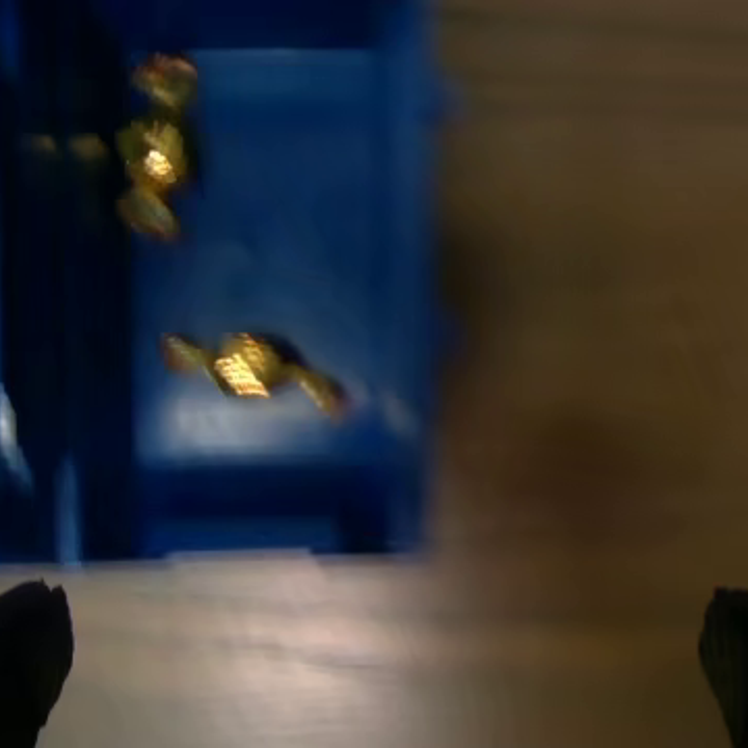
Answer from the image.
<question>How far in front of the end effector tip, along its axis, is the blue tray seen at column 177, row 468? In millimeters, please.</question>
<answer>~112 millimeters.</answer>
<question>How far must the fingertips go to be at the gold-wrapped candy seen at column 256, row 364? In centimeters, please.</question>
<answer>~13.3 centimeters.</answer>
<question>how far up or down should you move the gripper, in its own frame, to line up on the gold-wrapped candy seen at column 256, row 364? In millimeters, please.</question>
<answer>Down 26 millimeters.</answer>
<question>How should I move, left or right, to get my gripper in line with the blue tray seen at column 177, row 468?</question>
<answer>Left.</answer>
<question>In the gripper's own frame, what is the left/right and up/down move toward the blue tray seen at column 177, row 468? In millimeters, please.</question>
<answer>Left 75 millimeters, down 60 millimeters.</answer>
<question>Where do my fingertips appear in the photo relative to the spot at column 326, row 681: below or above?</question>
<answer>Above.</answer>
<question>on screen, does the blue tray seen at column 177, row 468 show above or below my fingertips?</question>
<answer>Above.</answer>
